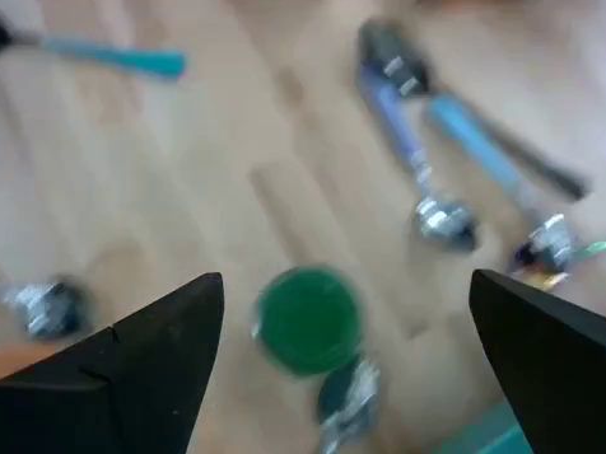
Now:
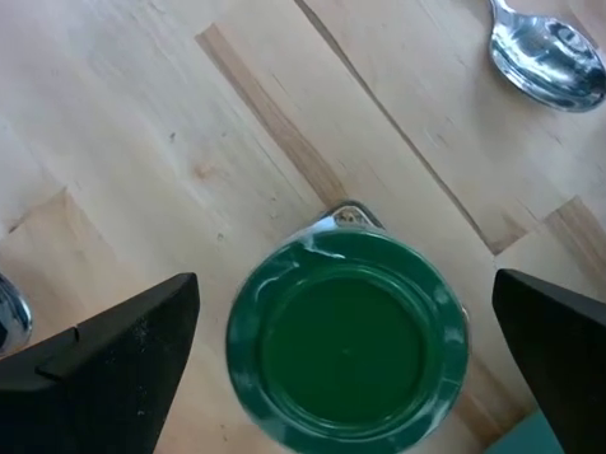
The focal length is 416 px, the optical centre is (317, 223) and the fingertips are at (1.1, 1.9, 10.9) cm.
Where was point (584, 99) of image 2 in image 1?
[464, 248]
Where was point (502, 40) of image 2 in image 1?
[423, 210]
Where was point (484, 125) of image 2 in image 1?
[410, 257]
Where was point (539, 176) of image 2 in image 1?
[440, 294]
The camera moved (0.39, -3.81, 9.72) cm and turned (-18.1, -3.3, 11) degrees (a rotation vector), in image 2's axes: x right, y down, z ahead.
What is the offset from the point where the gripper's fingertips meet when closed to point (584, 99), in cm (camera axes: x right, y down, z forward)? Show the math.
In image 1: (464, 248)
Lens distortion: small
With the camera's turn undone = (464, 248) rotated by (18.1, 3.3, -11) degrees = (488, 80)
Shift in x = 488 - 584 = -96 px
Pixels from centre = 488 - 317 = 171 px
Depth = (focal length * move right - pixels from centre * move ahead) / shift = (416 * 0.39 - 171 * 9.72) / (-96) = (162.24 - 1662.12) / (-96) = -1499.88 / (-96) = 15.6 cm
Right of the camera ≈ 10.2 cm
Down from the camera ≈ -4.7 cm
From the fingertips = (right, down, depth) - fingertips = (10.2, -4.7, 15.6) - (1.1, 1.9, 10.9) = (9.1, -6.6, 4.7) cm
Would closing now pinch that exact spot? no
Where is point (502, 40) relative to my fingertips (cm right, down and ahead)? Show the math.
In image 1: (423, 210)
Lens distortion: small
With the camera's turn undone = (423, 210) rotated by (18.1, 3.3, -11) degrees = (439, 47)
Shift in x = 439 - 502 = -63 px
Pixels from centre = 439 - 317 = 122 px
Depth = (focal length * move right - pixels from centre * move ahead) / shift = (416 * 0.39 - 122 * 9.72) / (-63) = (162.24 - 1185.84) / (-63) = -1023.6 / (-63) = 16.2 cm
Right of the camera = (x - centre x) * depth / focal length = (502 - 317) * 16.2 / 416 = 7.2 cm
Down from the camera = (y - centre y) * depth / focal length = (40 - 223) * 16.2 / 416 = -7.1 cm
From the fingertips = (right, down, depth) - fingertips = (7.2, -7.1, 16.2) - (1.1, 1.9, 10.9) = (6.1, -9.0, 5.3) cm
Would closing now pinch that exact spot? no
